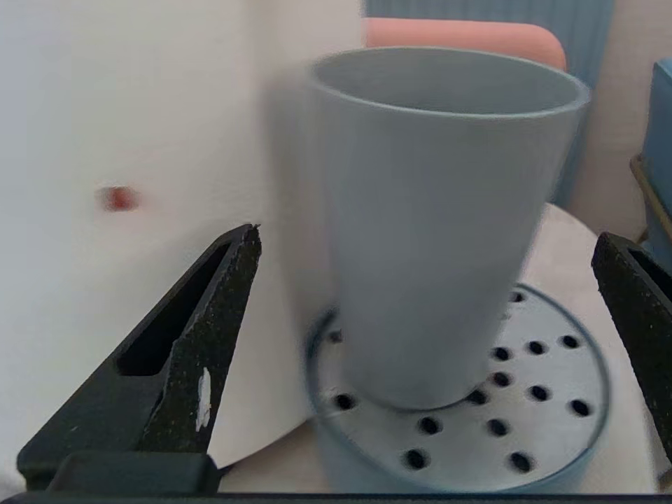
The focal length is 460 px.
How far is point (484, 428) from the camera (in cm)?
17.4
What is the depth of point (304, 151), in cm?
15.7
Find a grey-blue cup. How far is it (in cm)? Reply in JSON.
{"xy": [445, 123], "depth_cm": 10.5}
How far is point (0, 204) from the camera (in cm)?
11.9
